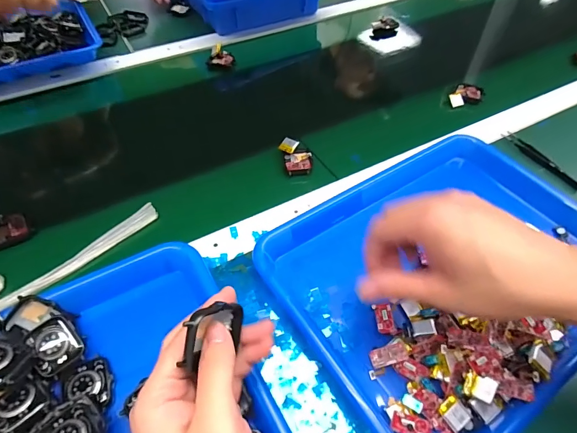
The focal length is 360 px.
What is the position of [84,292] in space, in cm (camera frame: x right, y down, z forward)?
(-18.8, 7.0, 33.4)

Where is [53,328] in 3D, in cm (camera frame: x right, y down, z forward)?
(-19.5, 9.3, 30.1)

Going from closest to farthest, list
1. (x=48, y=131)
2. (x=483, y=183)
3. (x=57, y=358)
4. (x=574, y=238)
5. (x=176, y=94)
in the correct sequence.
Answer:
1. (x=57, y=358)
2. (x=574, y=238)
3. (x=483, y=183)
4. (x=48, y=131)
5. (x=176, y=94)

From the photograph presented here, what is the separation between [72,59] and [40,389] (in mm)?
509

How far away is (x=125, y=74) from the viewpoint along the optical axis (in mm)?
789

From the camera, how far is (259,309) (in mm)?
344

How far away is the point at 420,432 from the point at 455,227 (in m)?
0.17

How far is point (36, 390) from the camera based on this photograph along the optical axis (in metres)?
0.28

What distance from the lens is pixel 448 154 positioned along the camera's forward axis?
454 mm

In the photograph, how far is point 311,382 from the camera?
30.3 cm

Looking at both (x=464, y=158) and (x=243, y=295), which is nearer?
(x=243, y=295)

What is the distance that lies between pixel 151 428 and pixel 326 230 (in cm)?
25.5

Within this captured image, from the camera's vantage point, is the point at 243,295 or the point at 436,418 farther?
the point at 243,295

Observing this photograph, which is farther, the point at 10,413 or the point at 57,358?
the point at 57,358

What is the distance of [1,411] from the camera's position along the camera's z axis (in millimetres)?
260

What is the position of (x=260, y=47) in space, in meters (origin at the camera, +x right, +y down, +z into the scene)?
(-0.056, -0.338, 0.725)

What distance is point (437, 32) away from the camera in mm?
1695

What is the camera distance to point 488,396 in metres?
0.27

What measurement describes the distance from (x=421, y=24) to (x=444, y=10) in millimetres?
114

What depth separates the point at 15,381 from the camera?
0.880 feet

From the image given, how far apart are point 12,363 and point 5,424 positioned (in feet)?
0.13

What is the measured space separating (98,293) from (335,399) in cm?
23.4

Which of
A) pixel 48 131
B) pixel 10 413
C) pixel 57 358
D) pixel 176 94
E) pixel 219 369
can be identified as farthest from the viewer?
pixel 176 94
